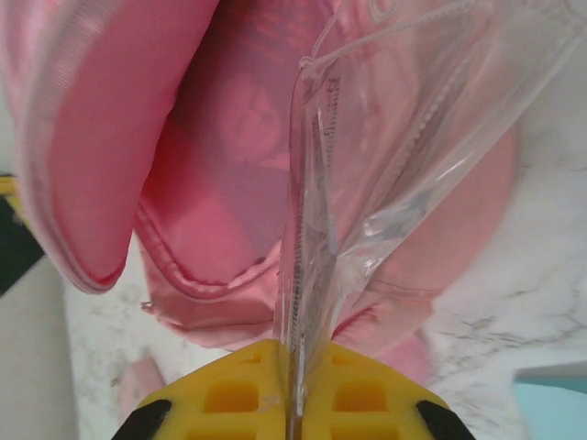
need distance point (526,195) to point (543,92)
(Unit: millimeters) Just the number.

53

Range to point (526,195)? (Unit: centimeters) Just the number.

18.8

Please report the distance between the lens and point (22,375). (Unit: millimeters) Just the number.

711

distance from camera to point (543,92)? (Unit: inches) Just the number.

7.2

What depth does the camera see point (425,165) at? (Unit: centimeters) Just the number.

19.4

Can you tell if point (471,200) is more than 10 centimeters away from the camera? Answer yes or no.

Yes

